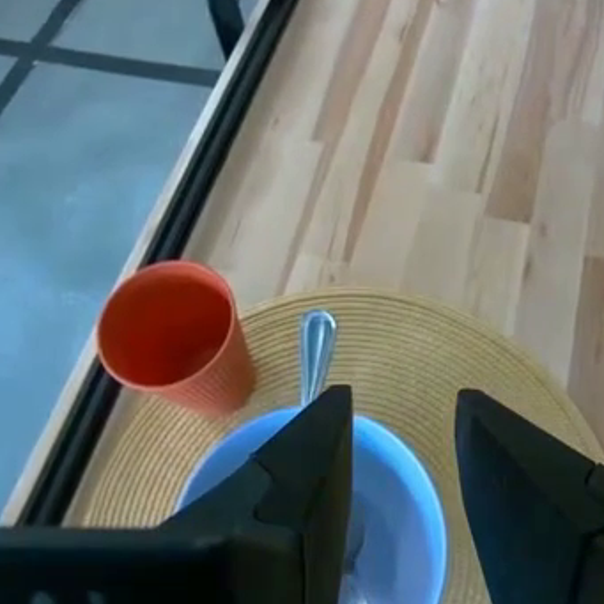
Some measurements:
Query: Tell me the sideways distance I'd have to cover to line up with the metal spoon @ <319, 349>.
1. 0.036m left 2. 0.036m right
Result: 1. 0.036m left
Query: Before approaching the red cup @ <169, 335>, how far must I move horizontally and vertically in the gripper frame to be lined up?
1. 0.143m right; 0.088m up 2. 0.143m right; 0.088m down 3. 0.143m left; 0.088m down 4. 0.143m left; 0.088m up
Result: 3. 0.143m left; 0.088m down
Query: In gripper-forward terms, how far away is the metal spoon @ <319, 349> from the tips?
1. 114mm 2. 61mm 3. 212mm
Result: 3. 212mm
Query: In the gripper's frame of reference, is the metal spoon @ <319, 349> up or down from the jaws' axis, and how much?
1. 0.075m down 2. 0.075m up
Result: 1. 0.075m down
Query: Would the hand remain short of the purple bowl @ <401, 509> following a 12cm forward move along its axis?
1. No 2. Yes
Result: 2. Yes
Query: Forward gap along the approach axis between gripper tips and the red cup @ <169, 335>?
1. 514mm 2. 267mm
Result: 2. 267mm
